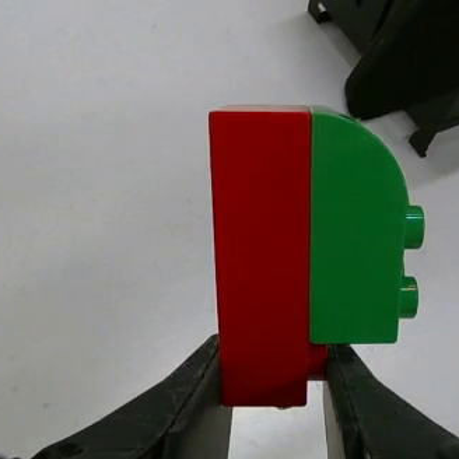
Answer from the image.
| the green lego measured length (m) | 0.044 |
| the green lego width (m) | 0.024 |
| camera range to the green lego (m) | 0.110 |
